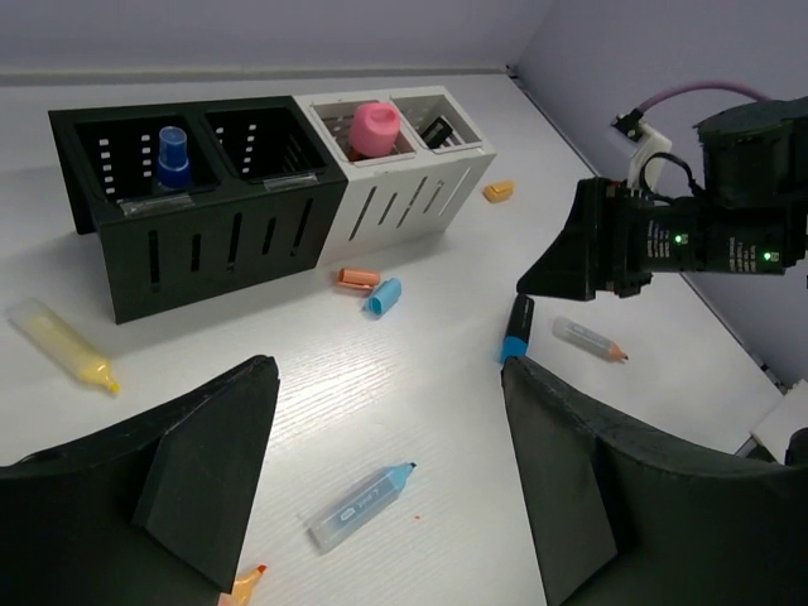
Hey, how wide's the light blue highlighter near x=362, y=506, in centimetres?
approx. 2.8 cm
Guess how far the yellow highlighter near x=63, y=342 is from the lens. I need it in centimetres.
approx. 37.3 cm
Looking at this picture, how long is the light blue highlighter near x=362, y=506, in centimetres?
approx. 10.1 cm
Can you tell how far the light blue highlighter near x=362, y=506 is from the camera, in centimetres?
approx. 38.7 cm
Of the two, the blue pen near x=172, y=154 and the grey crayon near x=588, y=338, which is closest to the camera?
the blue pen
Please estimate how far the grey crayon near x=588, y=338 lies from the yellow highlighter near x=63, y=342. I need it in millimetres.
approx. 522 mm
